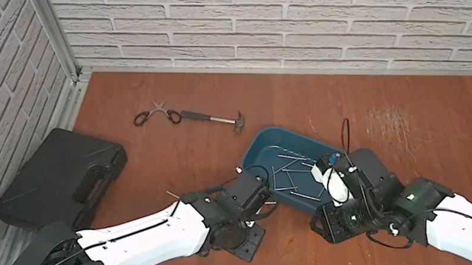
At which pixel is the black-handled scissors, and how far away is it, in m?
(141, 119), 1.120 m
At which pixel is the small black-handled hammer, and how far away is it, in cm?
(238, 123), 110.3 cm
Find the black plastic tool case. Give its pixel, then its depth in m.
(66, 166), 0.965 m
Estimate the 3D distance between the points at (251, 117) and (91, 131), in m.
0.409
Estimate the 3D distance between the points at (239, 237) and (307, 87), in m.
0.575
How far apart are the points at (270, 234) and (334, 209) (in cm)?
24.3
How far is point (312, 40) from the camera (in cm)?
118.9
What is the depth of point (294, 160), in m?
1.036
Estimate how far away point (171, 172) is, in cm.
102.8
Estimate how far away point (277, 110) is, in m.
1.148
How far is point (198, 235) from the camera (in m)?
0.588
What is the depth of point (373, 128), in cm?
110.3
